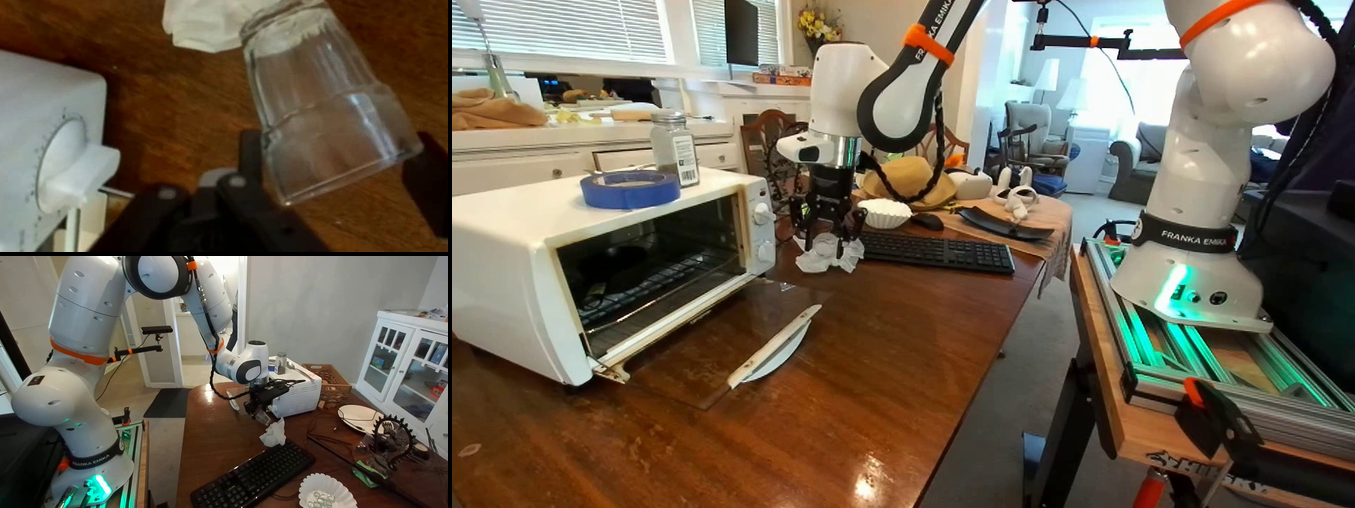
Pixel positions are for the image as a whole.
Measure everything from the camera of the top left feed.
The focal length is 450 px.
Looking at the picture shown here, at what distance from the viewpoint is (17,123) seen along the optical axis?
16.0 centimetres

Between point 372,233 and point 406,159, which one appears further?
point 372,233

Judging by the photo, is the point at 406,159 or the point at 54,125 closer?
the point at 406,159

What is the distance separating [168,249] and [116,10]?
15.4 cm

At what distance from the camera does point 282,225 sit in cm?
9.7

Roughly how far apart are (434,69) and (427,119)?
0.085ft

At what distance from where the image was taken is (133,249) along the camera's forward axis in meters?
0.097

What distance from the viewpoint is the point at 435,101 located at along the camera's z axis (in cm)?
21.7

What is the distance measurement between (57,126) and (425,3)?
0.558 ft

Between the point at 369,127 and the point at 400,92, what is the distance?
0.082 metres

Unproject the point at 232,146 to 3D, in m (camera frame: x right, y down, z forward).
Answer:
(0.005, 0.011, 0.245)

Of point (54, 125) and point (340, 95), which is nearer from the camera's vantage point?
point (340, 95)

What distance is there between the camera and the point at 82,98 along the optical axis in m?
0.201

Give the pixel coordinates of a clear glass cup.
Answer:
(326, 119)

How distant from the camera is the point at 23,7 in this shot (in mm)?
236

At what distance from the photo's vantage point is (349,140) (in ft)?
0.488

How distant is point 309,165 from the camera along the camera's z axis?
5.95 inches

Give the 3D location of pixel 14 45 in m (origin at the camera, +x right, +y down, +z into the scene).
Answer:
(-0.112, -0.043, 0.246)
